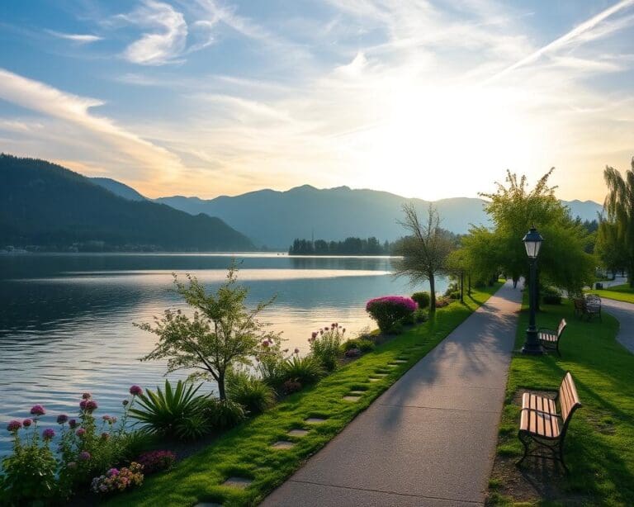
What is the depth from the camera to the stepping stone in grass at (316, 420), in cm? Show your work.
Opposite edges: (305, 420), (326, 420)
Actual span across the view ≈ 37.6 cm
Span in pixels = 326 - 305 = 21 px
Focal length ≈ 520 px
Distance from the camera = focal length * actual span / span in pixels = 520 * 37.6 / 21 = 931.0 cm
